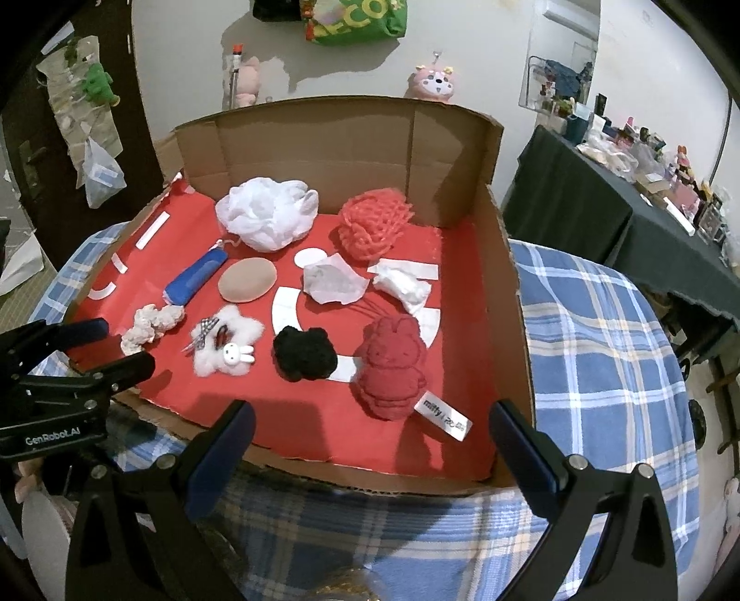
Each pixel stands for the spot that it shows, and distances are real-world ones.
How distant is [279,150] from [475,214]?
0.211 metres

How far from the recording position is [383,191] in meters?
0.248

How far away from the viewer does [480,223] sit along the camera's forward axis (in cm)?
22.7

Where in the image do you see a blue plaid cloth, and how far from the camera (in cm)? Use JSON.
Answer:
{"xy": [601, 347], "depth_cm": 19.8}

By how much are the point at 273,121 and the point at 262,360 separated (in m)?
0.231

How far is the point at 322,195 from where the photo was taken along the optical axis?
0.288m

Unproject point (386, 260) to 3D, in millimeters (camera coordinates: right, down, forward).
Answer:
(15, -57, 264)

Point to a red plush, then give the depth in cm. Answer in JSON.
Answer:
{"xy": [391, 365], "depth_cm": 16.4}

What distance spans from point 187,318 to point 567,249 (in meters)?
0.879

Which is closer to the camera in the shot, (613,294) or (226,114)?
(226,114)

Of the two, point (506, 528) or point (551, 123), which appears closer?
point (506, 528)

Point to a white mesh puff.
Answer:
(268, 213)

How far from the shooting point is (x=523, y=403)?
0.369 feet

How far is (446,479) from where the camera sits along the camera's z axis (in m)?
0.140

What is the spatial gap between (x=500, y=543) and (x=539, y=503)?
4.12 inches

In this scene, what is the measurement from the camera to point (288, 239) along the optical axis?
247mm

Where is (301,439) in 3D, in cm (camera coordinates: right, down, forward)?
(-4.3, 7.3, 16.2)

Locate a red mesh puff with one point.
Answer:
[375,224]

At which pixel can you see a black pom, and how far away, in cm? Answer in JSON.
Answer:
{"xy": [303, 354], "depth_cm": 17.1}

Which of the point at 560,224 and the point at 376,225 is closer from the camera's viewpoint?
the point at 376,225

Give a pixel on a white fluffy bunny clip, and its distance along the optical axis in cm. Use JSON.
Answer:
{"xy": [227, 345], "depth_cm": 17.9}

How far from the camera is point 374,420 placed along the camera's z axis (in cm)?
17.2

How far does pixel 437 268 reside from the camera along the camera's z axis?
0.850 feet
